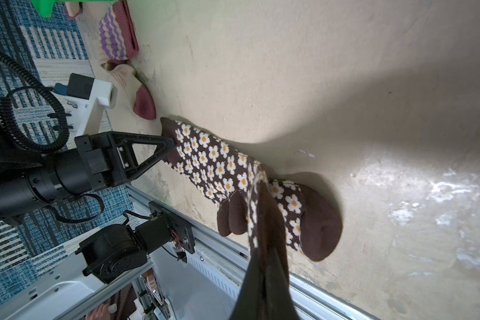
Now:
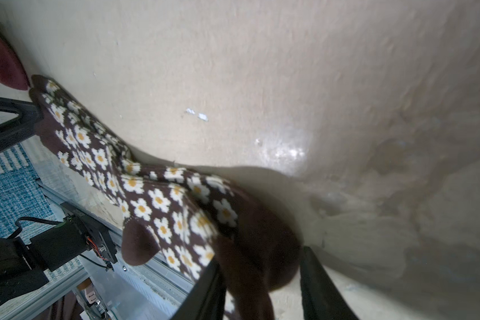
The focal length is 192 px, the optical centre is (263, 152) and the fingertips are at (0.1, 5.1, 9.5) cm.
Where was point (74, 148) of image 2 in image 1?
[188, 156]
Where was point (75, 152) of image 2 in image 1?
[189, 159]
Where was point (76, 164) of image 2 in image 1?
[188, 169]
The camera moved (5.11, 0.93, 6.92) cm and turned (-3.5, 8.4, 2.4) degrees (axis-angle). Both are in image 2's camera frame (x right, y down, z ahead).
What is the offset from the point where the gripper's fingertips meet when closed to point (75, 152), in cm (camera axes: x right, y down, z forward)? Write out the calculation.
Same point in image 1: (189, 159)
Lens distortion: small
With the camera's turn undone = (189, 159) rotated by (3.5, -8.4, -2.4) degrees = (155, 151)
Shift in x = 155 - 75 = 80 px
Pixels from centre = 155 - 263 = -108 px
Depth = (focal length · move right - pixels from centre · move ahead) / shift = (192 · 5.11 - (-108) · 6.92) / 80 = (981.12 - (-747.36)) / 80 = 1728.48 / 80 = 21.6 cm
Right of the camera = (x - centre x) · depth / focal length = (75 - 263) · 21.6 / 192 = -21.2 cm
Down from the camera = (y - centre y) · depth / focal length = (152 - 152) · 21.6 / 192 = 0.0 cm
From the fingertips = (right, down, depth) - fingertips = (-21.2, 0.0, 21.6) - (0.1, 5.1, 9.5) = (-21.3, -5.1, 12.1) cm
Between the fingers? no
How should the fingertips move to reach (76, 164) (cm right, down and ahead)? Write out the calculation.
Same point in image 1: (188, 169)
Lens distortion: small
With the camera's turn undone = (188, 169) rotated by (3.5, -8.4, -2.4) degrees = (154, 162)
Shift in x = 154 - 76 = 78 px
Pixels from centre = 154 - 263 = -109 px
Depth = (focal length · move right - pixels from centre · move ahead) / shift = (192 · 5.11 - (-109) · 6.92) / 78 = (981.12 - (-754.28)) / 78 = 1735.4 / 78 = 22.2 cm
Right of the camera = (x - centre x) · depth / focal length = (76 - 263) · 22.2 / 192 = -21.6 cm
Down from the camera = (y - centre y) · depth / focal length = (164 - 152) · 22.2 / 192 = 1.4 cm
From the fingertips = (right, down, depth) - fingertips = (-21.6, 1.4, 22.2) - (0.1, 5.1, 9.5) = (-21.7, -3.7, 12.7) cm
Between the fingers? no
